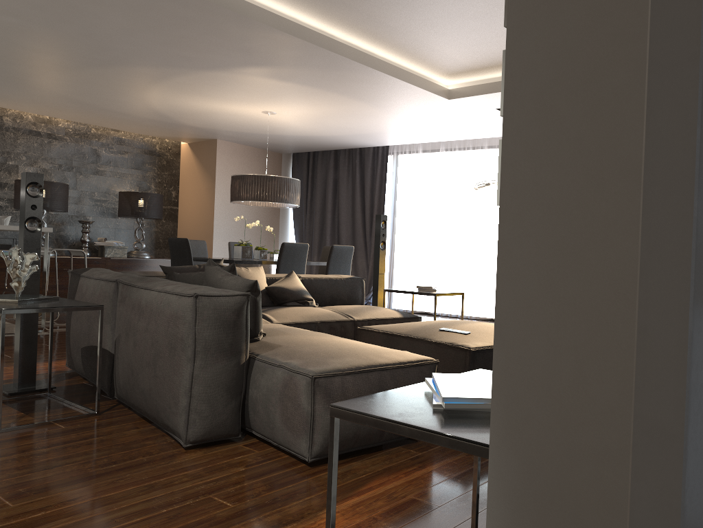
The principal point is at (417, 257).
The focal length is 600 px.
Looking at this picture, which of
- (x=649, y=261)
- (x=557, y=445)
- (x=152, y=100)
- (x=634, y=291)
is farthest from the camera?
(x=152, y=100)

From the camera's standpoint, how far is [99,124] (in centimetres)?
827

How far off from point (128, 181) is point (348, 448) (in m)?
7.77

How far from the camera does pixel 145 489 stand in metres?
2.17

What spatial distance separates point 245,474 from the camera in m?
2.36

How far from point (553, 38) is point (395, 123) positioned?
6869 mm

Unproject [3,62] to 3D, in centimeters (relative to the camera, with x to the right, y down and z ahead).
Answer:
(-382, -180, 558)

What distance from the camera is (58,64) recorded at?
18.2ft

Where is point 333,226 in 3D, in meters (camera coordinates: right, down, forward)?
(-1.37, -0.51, 9.86)

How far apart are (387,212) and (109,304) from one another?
250 inches

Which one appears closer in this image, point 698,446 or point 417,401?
point 698,446

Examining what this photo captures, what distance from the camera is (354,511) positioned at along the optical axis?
2.06 meters

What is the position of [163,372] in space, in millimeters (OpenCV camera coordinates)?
(-1147, 513, 2716)

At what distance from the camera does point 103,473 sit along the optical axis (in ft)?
7.57

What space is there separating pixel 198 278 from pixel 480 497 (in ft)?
6.61

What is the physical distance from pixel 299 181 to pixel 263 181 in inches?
20.2

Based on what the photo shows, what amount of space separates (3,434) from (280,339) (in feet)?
4.18

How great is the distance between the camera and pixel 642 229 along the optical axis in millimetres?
345

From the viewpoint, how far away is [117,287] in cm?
339

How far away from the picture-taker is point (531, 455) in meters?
0.74

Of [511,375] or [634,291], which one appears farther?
[511,375]

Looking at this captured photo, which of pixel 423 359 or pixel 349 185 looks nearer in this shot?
pixel 423 359

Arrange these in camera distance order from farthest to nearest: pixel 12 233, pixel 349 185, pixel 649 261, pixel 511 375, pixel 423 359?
pixel 349 185, pixel 12 233, pixel 423 359, pixel 511 375, pixel 649 261
